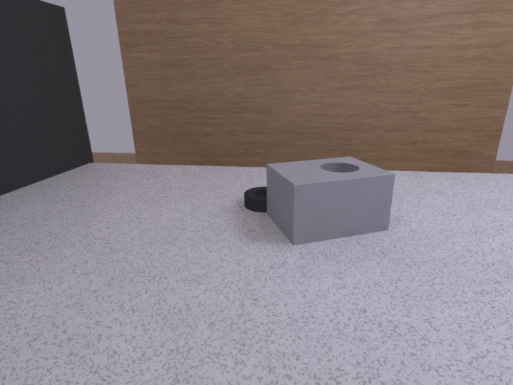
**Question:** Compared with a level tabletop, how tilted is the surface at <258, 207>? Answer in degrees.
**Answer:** 90 deg

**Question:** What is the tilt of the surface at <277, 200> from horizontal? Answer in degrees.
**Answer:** 90 deg

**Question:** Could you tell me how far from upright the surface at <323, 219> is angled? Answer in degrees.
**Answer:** 0 deg

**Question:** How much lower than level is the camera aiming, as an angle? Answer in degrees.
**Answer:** 19 deg

